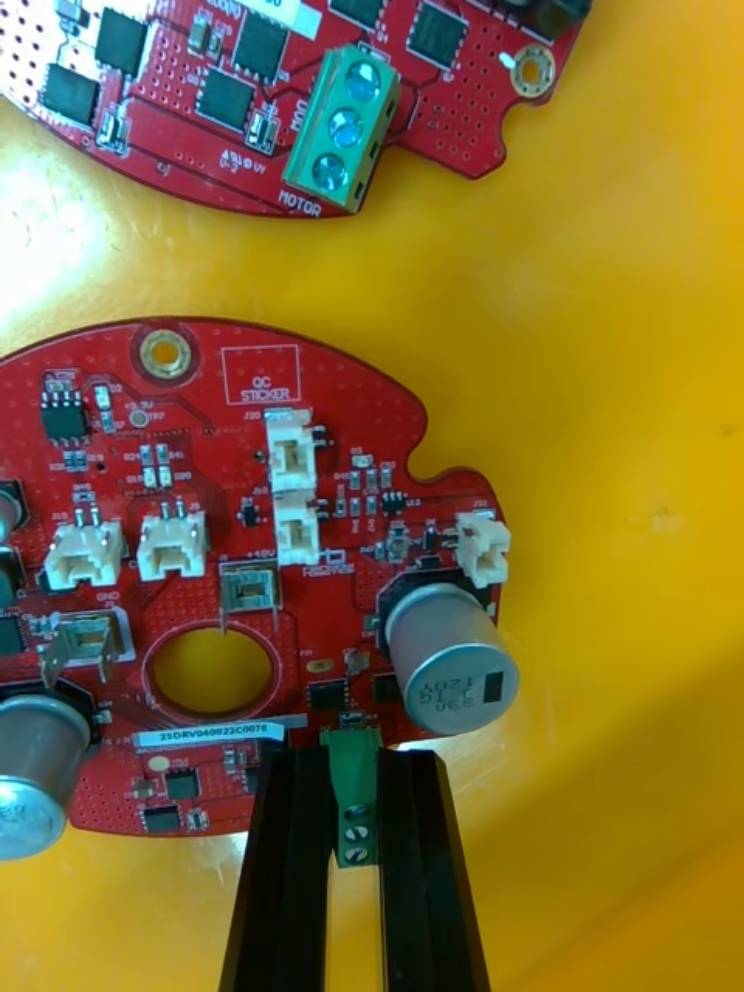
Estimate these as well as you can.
The side of the image the silver cylinder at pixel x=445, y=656 must move toward to reach the circuit board at pixel x=228, y=104 is the left.
The horizontal direction the circuit board at pixel x=228, y=104 must move in the image to reach the green connector block at pixel x=352, y=104 is right.
Toward the silver cylinder, the circuit board at pixel x=228, y=104 must move in the image in this vertical direction: down.
Vertical direction of the green connector block at pixel x=352, y=104 from the silver cylinder in the frame: up
